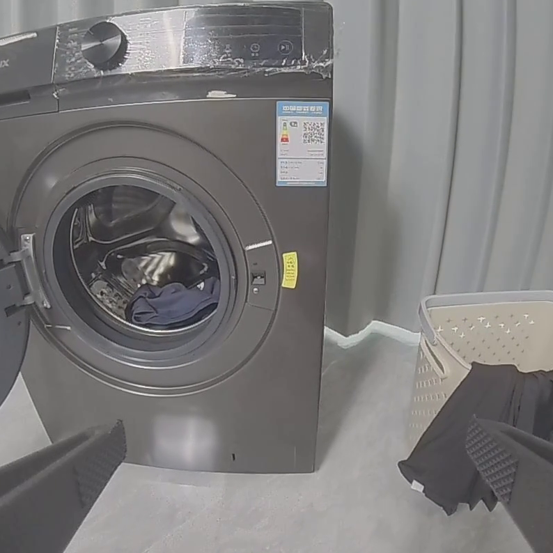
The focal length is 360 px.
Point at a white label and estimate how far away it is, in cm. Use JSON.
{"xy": [300, 120], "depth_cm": 45.0}
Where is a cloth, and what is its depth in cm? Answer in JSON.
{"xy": [542, 402], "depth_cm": 46.6}
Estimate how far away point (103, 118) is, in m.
0.444
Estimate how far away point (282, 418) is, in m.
0.617
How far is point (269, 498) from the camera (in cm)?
63.4
